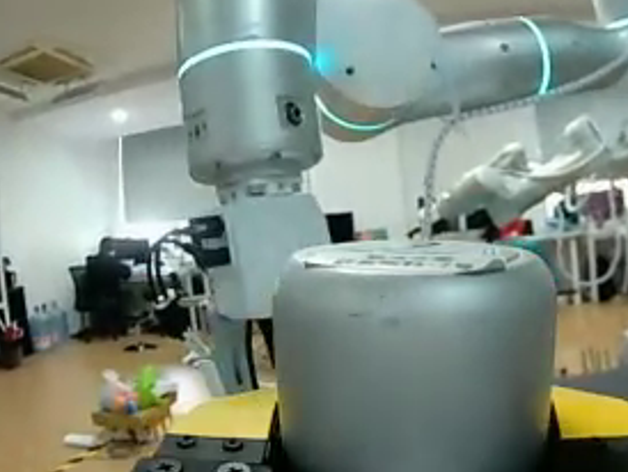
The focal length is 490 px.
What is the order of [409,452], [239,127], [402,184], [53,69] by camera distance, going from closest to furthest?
[409,452]
[239,127]
[53,69]
[402,184]

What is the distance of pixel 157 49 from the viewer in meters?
3.74

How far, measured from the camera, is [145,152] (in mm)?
5670

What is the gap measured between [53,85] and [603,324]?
532.3cm

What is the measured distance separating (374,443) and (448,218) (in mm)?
1594

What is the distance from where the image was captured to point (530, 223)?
4.26m

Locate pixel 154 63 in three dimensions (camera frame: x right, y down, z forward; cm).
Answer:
(-149.8, -148.9, 403.1)

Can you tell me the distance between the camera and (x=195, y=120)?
0.31 meters

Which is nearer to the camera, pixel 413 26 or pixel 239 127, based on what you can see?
pixel 239 127

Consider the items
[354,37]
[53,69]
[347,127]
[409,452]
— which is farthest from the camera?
[53,69]

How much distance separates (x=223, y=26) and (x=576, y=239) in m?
4.92

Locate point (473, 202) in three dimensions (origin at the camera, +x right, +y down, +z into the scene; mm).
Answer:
(519, -106, 1526)

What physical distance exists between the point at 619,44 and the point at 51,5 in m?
3.41

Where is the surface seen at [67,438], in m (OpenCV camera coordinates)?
(-1.462, 1.160, 2.353)

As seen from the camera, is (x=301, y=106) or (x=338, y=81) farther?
(x=338, y=81)

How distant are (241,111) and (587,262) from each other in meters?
4.78

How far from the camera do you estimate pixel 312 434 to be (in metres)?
0.08

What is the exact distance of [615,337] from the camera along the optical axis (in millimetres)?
2802

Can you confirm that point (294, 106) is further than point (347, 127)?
No

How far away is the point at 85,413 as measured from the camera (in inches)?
109.85

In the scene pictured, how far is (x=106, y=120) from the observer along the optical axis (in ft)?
16.59

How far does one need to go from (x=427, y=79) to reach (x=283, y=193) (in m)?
0.14

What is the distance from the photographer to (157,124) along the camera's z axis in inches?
215.31
